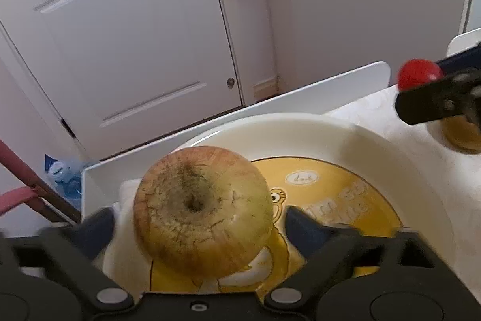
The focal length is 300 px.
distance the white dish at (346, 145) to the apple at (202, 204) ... 11.6 centimetres.
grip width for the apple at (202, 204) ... 6.7 centimetres.
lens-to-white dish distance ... 18.4 centimetres.
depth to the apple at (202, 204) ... 13.1 centimetres.
